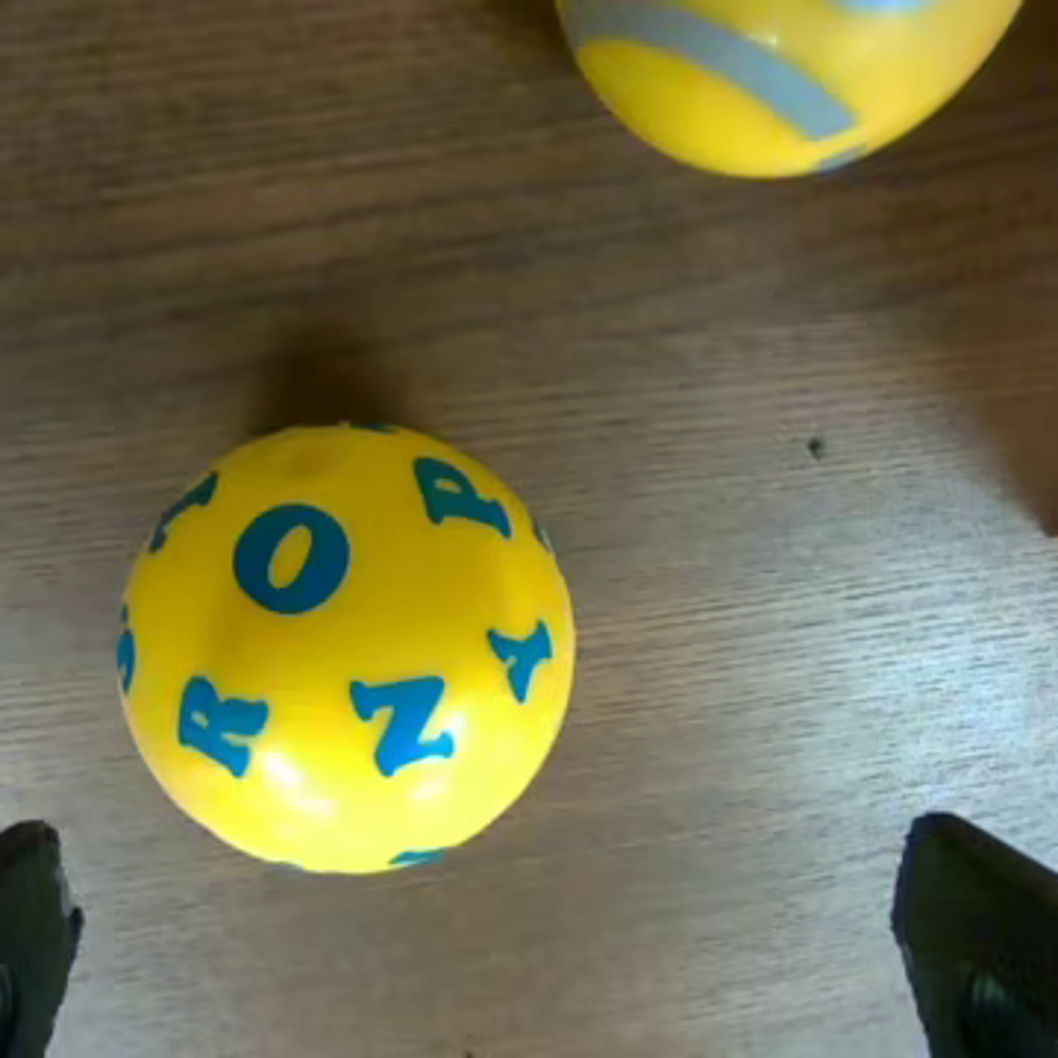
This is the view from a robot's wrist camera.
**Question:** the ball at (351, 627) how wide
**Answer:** 6.2 cm

